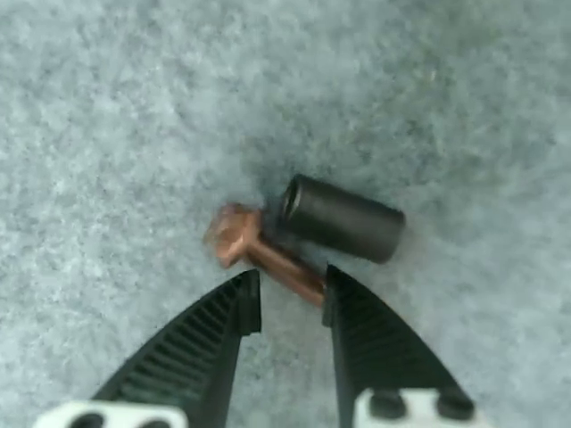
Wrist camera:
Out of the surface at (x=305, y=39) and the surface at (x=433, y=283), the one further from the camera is the surface at (x=433, y=283).
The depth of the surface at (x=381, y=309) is 11 centimetres.
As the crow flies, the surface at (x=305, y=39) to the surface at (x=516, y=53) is 6 centimetres.
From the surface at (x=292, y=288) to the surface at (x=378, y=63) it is 7 centimetres.
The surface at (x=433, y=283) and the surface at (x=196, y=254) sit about 8 centimetres from each other.
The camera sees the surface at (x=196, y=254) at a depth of 13 centimetres.
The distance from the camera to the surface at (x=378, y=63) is 11 centimetres.
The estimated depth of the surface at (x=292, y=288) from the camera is 12 centimetres.
